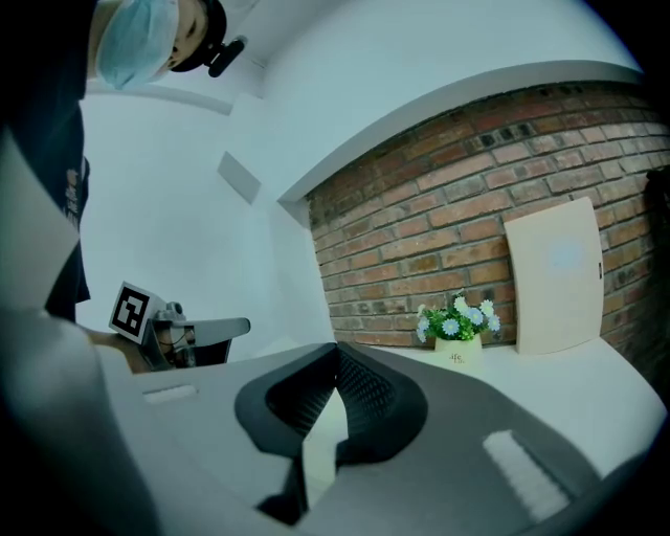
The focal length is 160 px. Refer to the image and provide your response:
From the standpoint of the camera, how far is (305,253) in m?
0.667

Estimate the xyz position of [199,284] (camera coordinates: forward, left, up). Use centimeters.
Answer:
(44.8, 48.3, -6.1)

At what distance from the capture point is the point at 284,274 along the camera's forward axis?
58.1cm

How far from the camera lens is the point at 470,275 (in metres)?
0.346

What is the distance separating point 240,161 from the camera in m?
0.526

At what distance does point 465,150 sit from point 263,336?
91.5cm

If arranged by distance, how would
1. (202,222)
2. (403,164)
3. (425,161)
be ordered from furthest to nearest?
(202,222)
(403,164)
(425,161)

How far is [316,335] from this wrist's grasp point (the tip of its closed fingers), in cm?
56.4

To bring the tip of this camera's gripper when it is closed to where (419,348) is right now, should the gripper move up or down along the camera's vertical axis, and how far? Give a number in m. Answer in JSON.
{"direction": "down", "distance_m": 0.205}

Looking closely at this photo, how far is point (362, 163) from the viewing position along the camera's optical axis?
1.682ft

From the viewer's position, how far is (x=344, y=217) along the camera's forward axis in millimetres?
588

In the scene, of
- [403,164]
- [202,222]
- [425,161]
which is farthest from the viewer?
[202,222]

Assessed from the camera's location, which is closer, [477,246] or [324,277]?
[477,246]

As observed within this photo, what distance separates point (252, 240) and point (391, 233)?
1.805 feet

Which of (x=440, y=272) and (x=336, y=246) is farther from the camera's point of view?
(x=336, y=246)

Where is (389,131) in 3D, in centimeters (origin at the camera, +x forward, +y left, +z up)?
(36.4, -15.0, 39.2)

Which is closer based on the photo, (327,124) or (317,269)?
(327,124)

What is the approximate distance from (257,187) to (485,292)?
2.883 feet

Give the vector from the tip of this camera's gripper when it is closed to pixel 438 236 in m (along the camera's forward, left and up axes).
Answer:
(0.287, -0.285, 0.139)

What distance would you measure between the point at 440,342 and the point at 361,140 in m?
0.592

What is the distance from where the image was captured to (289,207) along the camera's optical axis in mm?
656

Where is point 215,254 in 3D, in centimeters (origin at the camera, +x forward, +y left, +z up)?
(51.1, 46.4, 4.5)

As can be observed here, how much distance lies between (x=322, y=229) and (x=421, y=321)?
0.504 metres

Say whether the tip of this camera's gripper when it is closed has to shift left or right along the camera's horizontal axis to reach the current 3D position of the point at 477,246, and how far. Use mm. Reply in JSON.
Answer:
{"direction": "right", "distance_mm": 368}

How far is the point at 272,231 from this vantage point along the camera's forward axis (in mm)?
585

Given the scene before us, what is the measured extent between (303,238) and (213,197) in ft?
1.419

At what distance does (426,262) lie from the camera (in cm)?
41.9
